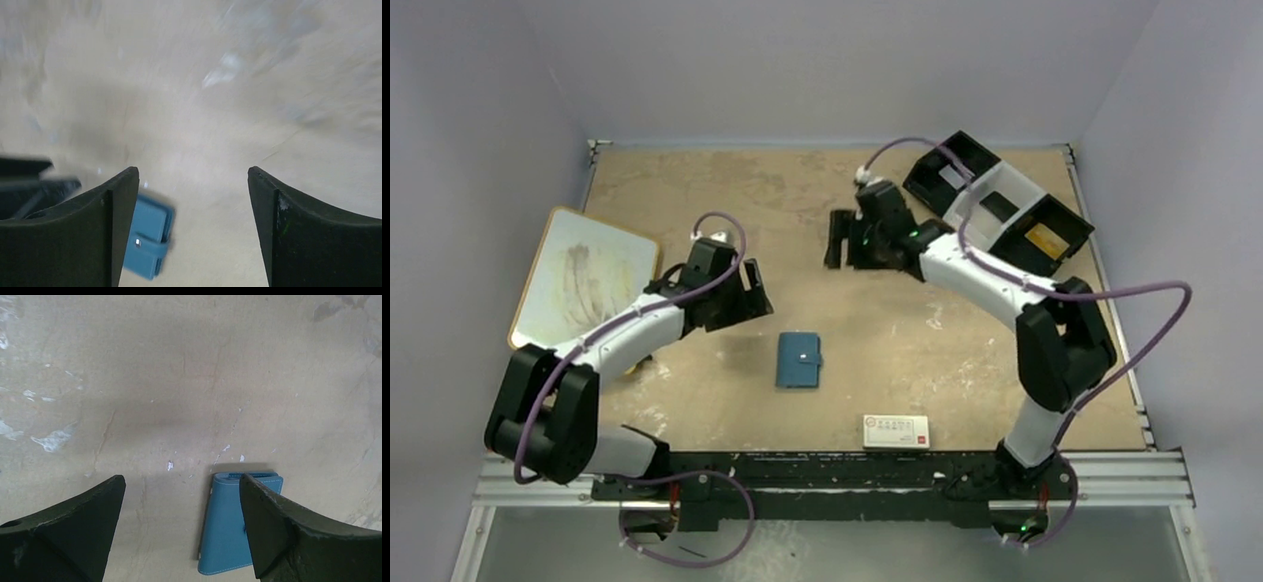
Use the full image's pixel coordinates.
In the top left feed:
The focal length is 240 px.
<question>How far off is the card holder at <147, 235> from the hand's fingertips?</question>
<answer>approx. 17.3 cm</answer>
